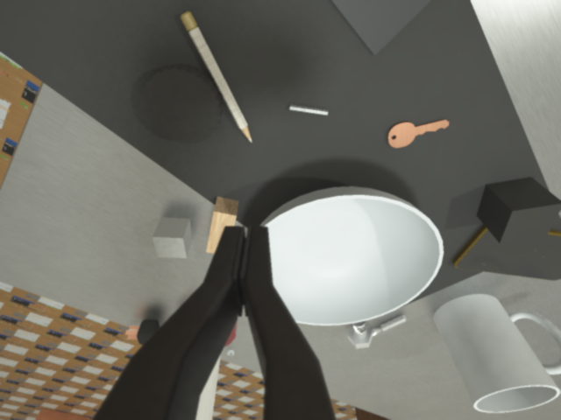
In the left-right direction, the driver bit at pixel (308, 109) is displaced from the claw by 3.0 centimeters to the right.
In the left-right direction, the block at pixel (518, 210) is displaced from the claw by 20.9 centimeters to the right.
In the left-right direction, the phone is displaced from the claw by 27.3 centimeters to the right.
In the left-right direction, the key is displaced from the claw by 11.4 centimeters to the right.
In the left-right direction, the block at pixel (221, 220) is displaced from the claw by 4.7 centimeters to the left.
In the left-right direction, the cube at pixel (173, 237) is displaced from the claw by 9.5 centimeters to the left.
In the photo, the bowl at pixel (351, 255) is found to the right of the gripper.
